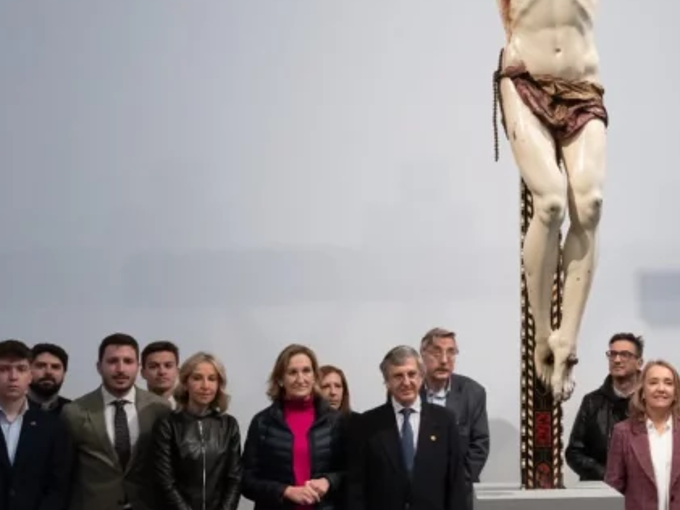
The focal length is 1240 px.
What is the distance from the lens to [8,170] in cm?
609

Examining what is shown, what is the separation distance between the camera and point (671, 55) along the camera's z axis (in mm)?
5938

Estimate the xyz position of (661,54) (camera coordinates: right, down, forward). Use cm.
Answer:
(157, -99, 594)

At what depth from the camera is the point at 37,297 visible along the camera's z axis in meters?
6.01

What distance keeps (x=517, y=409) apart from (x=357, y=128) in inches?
61.0

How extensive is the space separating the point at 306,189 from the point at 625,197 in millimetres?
1533

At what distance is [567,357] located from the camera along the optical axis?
342 centimetres

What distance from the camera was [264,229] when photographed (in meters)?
5.96

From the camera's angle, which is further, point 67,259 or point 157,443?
point 67,259

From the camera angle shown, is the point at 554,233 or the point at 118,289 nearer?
the point at 554,233

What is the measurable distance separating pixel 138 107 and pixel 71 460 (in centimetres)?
201

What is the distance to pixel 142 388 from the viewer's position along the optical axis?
534 centimetres

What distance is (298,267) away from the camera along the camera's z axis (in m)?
5.92

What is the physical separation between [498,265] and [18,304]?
2230 mm

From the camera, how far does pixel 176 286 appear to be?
5.96 metres

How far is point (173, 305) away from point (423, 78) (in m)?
1.61

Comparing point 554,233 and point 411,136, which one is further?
point 411,136

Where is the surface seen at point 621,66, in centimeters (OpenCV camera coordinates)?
(137, -93, 595)

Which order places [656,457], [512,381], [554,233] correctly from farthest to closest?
[512,381], [656,457], [554,233]

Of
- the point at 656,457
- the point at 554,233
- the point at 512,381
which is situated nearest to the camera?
the point at 554,233

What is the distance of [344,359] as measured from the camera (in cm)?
586

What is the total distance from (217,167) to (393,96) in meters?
0.90

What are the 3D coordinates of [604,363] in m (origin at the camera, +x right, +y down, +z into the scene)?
(1.25, 0.52, 5.77)
